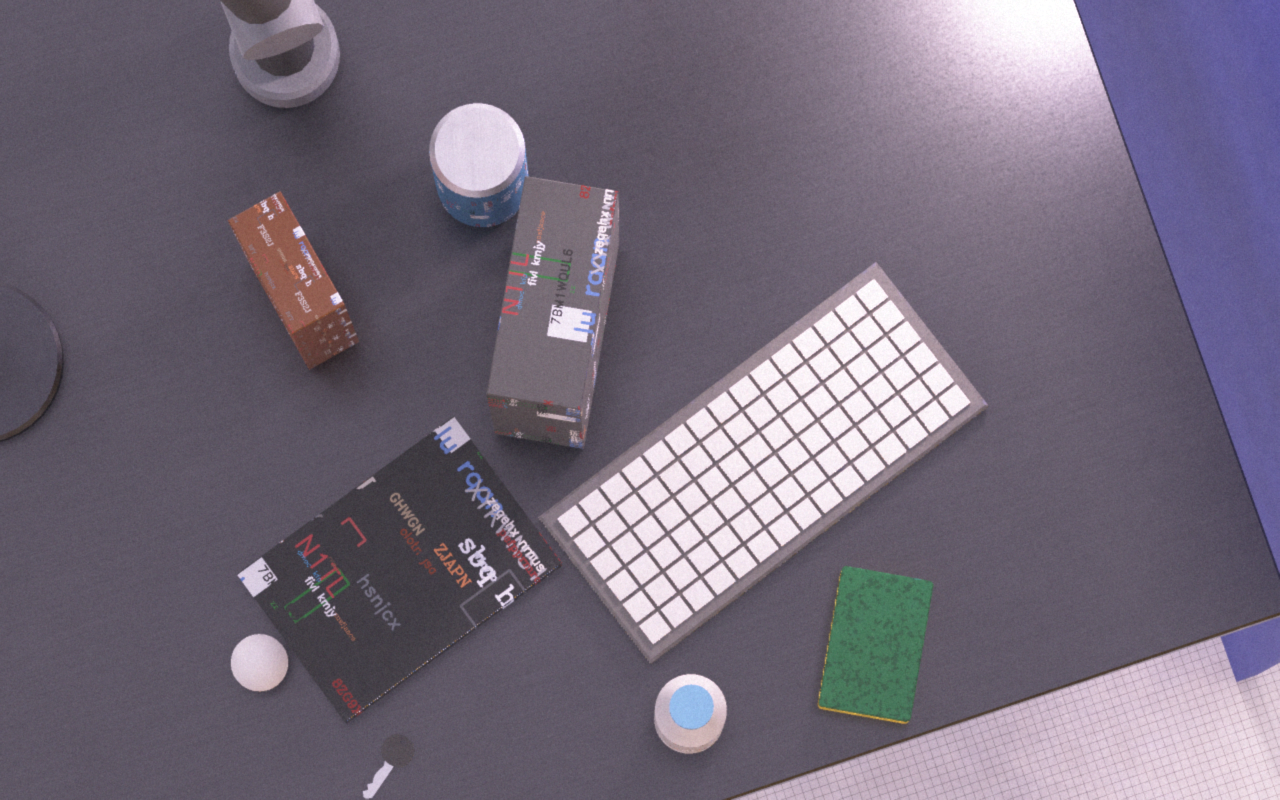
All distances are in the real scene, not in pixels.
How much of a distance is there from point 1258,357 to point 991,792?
2.364 feet

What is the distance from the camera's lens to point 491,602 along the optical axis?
3.055 m

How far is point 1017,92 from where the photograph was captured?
3.129 m

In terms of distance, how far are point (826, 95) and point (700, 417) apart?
0.253 metres

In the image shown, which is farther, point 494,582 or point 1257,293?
point 1257,293

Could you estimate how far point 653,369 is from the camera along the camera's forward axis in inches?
122.04

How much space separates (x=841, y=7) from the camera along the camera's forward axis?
313.7cm

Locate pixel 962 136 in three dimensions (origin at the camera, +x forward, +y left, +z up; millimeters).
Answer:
(3124, -231, 189)

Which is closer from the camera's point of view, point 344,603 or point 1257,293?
point 344,603

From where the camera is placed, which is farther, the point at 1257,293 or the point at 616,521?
the point at 1257,293

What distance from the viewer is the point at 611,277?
3067 millimetres

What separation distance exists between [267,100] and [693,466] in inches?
15.77

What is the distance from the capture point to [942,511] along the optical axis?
3.086m

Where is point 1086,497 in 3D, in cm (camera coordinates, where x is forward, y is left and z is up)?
(308.8, -31.6, -6.9)

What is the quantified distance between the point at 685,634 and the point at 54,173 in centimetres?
56.0

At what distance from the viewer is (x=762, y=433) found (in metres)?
3.079

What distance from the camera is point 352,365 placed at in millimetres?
3100
